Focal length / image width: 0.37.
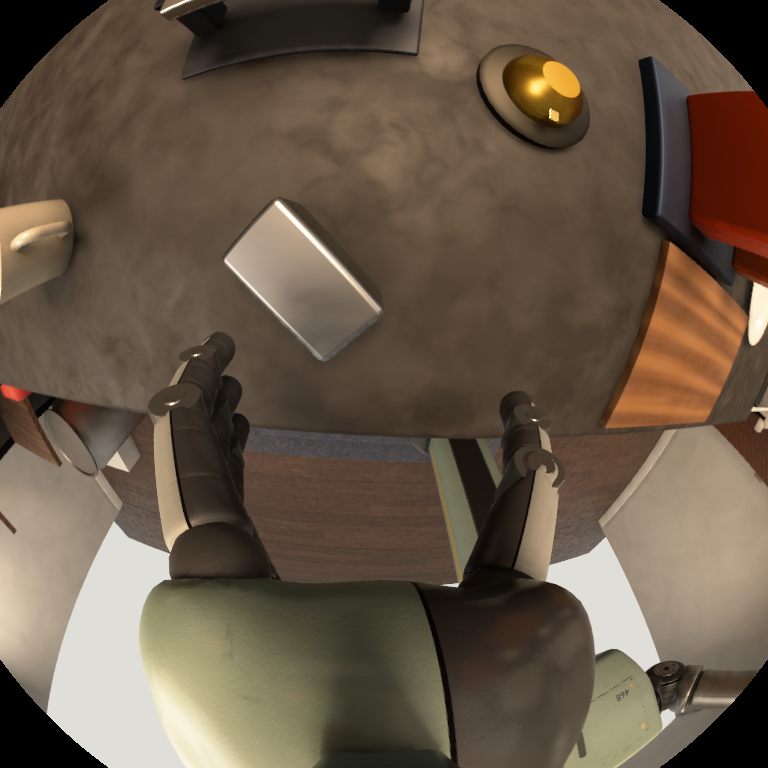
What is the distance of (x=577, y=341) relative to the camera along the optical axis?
217 millimetres

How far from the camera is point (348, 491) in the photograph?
5.530 ft

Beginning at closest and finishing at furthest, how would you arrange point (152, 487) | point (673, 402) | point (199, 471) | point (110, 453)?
point (199, 471)
point (673, 402)
point (110, 453)
point (152, 487)

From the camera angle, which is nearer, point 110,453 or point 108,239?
point 108,239

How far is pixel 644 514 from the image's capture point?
1.743 metres

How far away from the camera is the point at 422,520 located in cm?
189.9

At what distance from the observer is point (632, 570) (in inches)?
64.74

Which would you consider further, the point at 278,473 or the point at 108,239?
the point at 278,473

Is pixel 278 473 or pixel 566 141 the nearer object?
pixel 566 141

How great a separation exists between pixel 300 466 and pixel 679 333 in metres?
1.681

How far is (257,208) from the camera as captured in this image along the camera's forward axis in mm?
156

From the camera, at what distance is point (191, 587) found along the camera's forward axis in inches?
1.00

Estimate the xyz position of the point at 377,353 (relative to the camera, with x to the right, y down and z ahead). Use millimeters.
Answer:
(-5, -23, 217)

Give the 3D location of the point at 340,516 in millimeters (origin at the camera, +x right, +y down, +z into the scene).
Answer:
(-305, 928, 1832)

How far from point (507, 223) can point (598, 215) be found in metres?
0.092

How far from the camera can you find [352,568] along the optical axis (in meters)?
2.330

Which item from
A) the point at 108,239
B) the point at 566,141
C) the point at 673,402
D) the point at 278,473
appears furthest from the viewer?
the point at 278,473

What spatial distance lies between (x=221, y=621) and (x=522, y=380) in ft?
0.851

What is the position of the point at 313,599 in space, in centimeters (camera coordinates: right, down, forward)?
(-0.9, 2.8, 2.9)

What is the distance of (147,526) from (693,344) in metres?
3.931

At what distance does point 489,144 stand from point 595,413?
290mm

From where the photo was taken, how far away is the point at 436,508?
1827 millimetres

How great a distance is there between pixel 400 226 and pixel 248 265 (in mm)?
101
